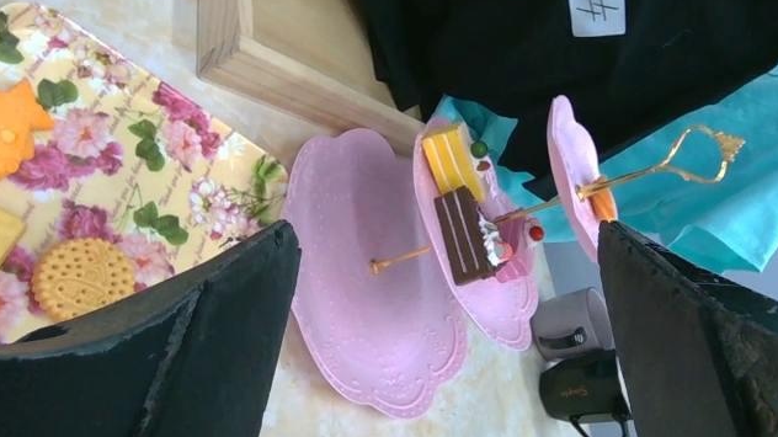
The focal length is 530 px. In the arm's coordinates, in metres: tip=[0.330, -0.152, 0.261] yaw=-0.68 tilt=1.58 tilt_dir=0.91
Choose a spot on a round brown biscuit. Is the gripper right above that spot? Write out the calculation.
Round brown biscuit: pixel (84, 271)
Going straight down, the gripper lands at: (56, 400)
Gap right in the image ≈ -0.020 m (as if seen from straight overhead; perspective puts the point's pixel right of the landing spot)
Gap up in the image ≈ 0.058 m
Image right, in the arm's axes = (cos(yaw), sin(yaw)) = (cos(-0.68), sin(-0.68)) = (0.778, -0.629)
Image up, in the arm's axes = (-sin(yaw), cos(yaw)) = (0.629, 0.778)
Move = gap right · image right + gap up · image up = -0.020 · (0.778, -0.629) + 0.058 · (0.629, 0.778) = (0.021, 0.058) m
Target = tip + move = (0.330, -0.152) + (0.021, 0.058) = (0.351, -0.094) m
Distance to move = √(0.021² + 0.058²) = 0.062 m
Lined up (within 0.02 m)? 0.062 ≥ 0.02, so no
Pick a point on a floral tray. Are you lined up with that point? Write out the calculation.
Floral tray: pixel (143, 176)
Going straight down, the gripper lands at: (56, 400)
Gap right in the image ≈ -0.012 m (as if seen from straight overhead; perspective puts the point's pixel right of the landing spot)
Gap up in the image ≈ 0.134 m
Image right, in the arm's axes = (cos(yaw), sin(yaw)) = (cos(-0.68), sin(-0.68)) = (0.778, -0.629)
Image up, in the arm's axes = (-sin(yaw), cos(yaw)) = (0.629, 0.778)
Move = gap right · image right + gap up · image up = -0.012 · (0.778, -0.629) + 0.134 · (0.629, 0.778) = (0.075, 0.112) m
Target = tip + move = (0.330, -0.152) + (0.075, 0.112) = (0.405, -0.040) m
Distance to move = √(0.075² + 0.112²) = 0.135 m
Lined up (within 0.02 m)? 0.135 ≥ 0.02, so no
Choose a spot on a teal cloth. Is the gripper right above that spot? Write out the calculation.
Teal cloth: pixel (723, 222)
Going straight down, the gripper lands at: (56, 400)
Gap right in the image ≈ 0.378 m
Gap up in the image ≈ 0.203 m
Image right, in the arm's axes = (cos(yaw), sin(yaw)) = (cos(-0.68), sin(-0.68)) = (0.778, -0.629)
Image up, in the arm's axes = (-sin(yaw), cos(yaw)) = (0.629, 0.778)
Move = gap right · image right + gap up · image up = 0.378 · (0.778, -0.629) + 0.203 · (0.629, 0.778) = (0.422, -0.080) m
Target = tip + move = (0.330, -0.152) + (0.422, -0.080) = (0.752, -0.232) m
Distance to move = √(0.422² + (-0.080)²) = 0.430 m
Lined up (within 0.02 m)? 0.430 ≥ 0.02, so no
